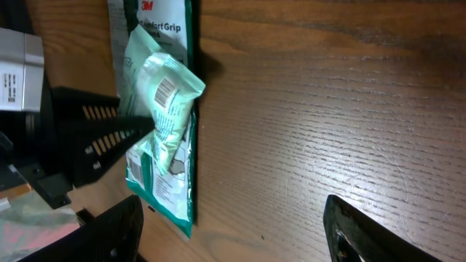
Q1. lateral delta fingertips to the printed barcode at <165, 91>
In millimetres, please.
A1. Left: 54 millimetres.

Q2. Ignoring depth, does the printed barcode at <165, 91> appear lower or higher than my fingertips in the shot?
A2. Higher.

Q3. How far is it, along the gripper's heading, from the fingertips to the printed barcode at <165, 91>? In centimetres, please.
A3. 11.8 centimetres.

